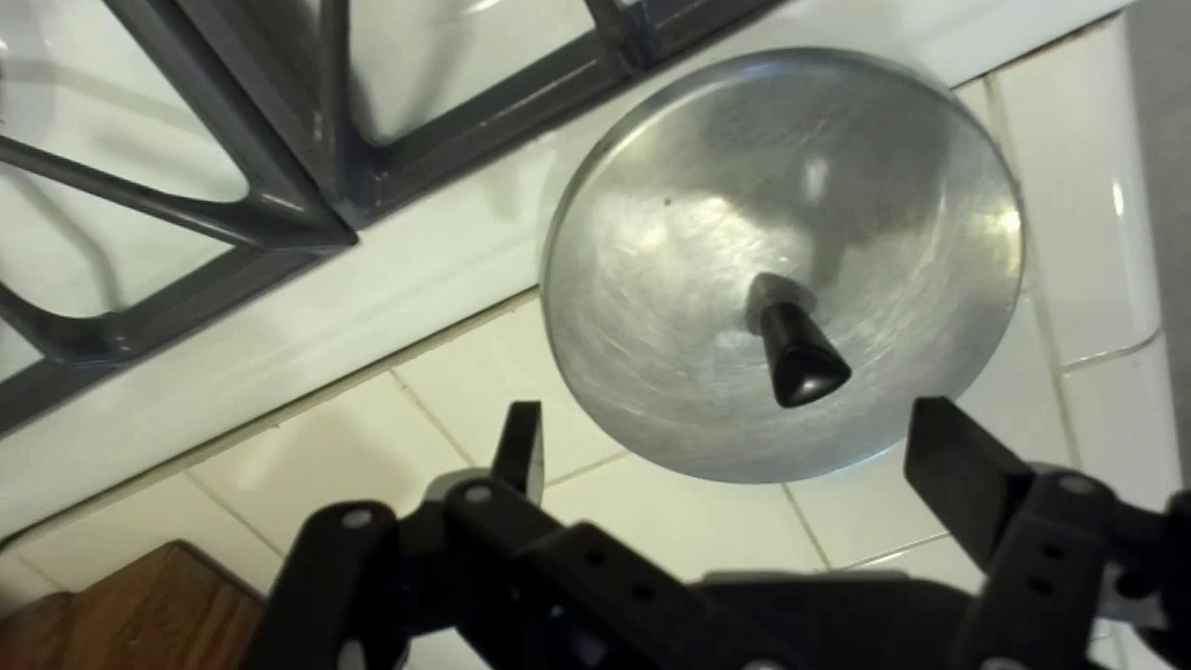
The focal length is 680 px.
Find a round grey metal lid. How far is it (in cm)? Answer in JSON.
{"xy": [783, 259], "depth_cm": 21.3}
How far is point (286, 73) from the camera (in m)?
0.216
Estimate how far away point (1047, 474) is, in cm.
12.1
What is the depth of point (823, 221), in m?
0.207
